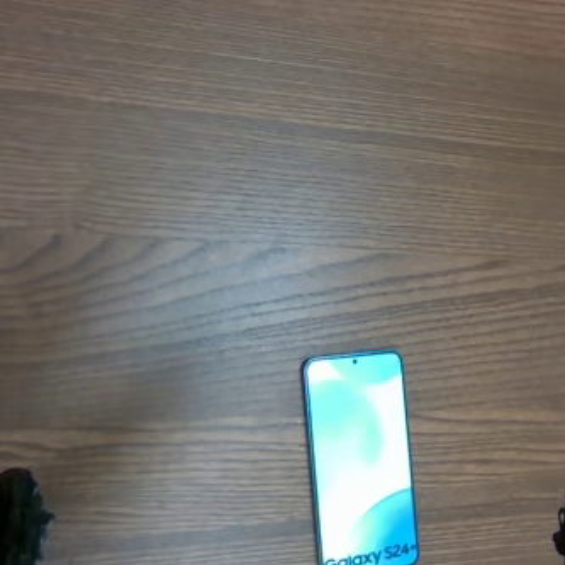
- how far sideways is the phone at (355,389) from the tool tip
- right 3.1 centimetres
- How far forward until the jaws are level with the phone?
- ~25.9 centimetres
